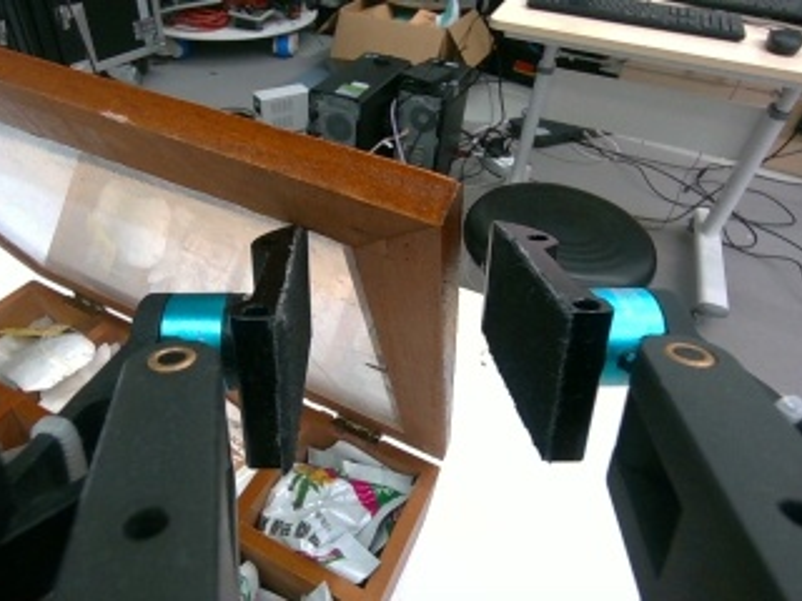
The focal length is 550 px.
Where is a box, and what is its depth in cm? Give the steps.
Pixel: (369, 31)
Opposite edges: (338, 28), (493, 37)
Size in the image = sqrt((493 - 338)^2 + (37 - 28)^2) = 155 px
Physical size: about 69.6 cm
Distance = focal length * physical size / size in the image = 550 * 69.6 / 155 = 247.0 cm
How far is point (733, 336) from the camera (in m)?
1.403
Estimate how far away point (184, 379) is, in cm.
7.0
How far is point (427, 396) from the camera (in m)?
0.186
